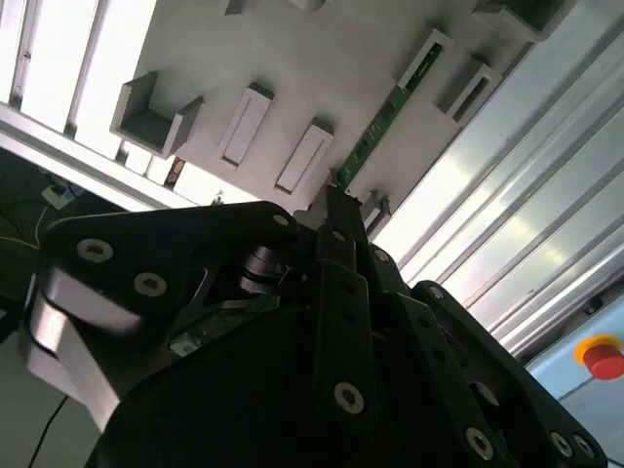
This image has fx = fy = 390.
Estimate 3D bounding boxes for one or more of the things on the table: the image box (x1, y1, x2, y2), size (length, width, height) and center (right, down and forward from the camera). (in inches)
gray rectangular slotted block: [397, 27, 452, 89], [1.4, 0.5, 1.1], [2.5, -4.2, 9.1] in
gray rectangular slotted block: [437, 58, 501, 127], [1.4, 0.7, 1.1], [3.8, -3.6, 9.5] in
gray rectangular slotted block: [110, 72, 204, 158], [1.7, 1.5, 1.5], [-3.8, -3.0, 9.7] in

